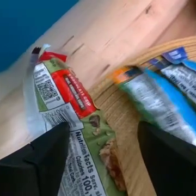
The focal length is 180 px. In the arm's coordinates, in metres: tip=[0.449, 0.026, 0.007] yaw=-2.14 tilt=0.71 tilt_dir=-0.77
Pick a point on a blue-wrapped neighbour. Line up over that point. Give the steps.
Blue-wrapped neighbour: pixel (169, 109)
Spot straight below the gripper: (104, 130)
Error right in the image ≈ 0.037 m
Error up in the image ≈ 0.012 m
Image right, in the arm's axes = (cos(yaw), sin(yaw)) = (cos(-2.14), sin(-2.14)) = (-0.539, -0.842)
Image up, in the arm's axes = (-sin(yaw), cos(yaw)) = (0.842, -0.539)
Move = error right · image right + error up · image up = 0.037 · (-0.539, -0.842) + 0.012 · (0.842, -0.539) = (-0.010, -0.038) m
Goal = tip + move = (0.449, 0.026) + (-0.010, -0.038) = (0.439, -0.012) m
Length of the move = √((-0.010)² + (-0.038)²) = 0.039 m
Lined up before the move (within 0.02 m)? 0.039 ≥ 0.02, so no
